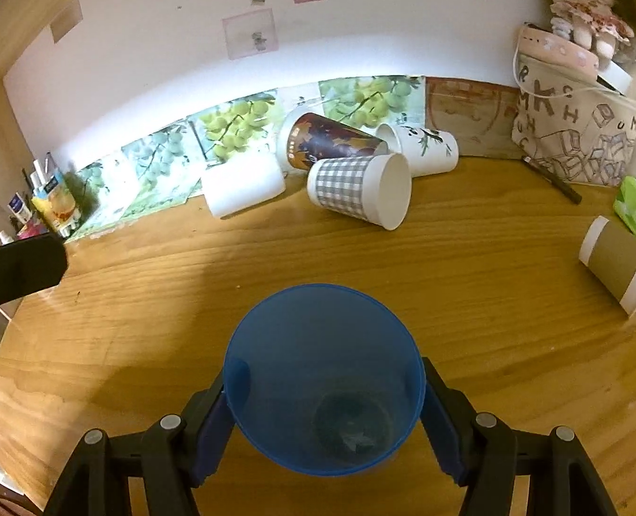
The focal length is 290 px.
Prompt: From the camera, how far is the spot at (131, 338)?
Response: 9.2 inches

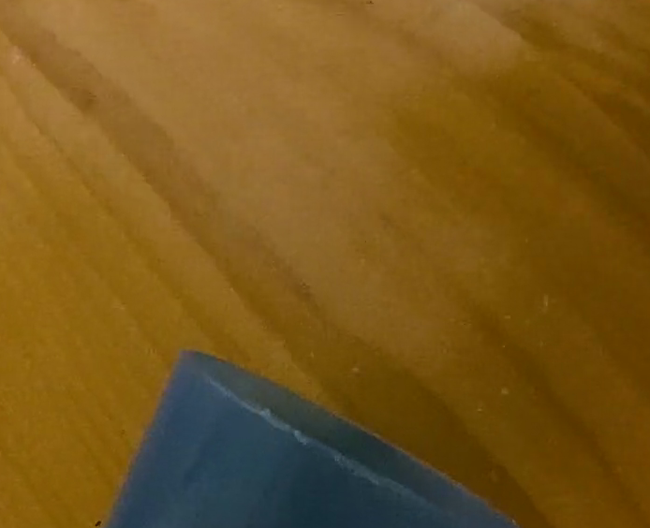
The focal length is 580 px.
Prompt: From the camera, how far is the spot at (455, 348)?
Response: 5.3 inches

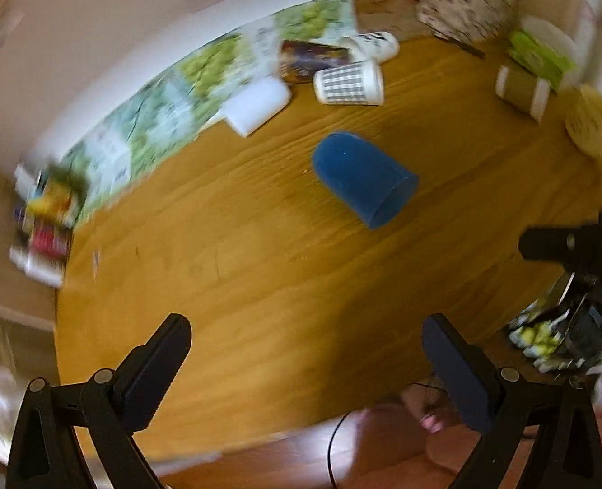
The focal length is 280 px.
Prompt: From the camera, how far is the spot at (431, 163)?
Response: 11.9 inches

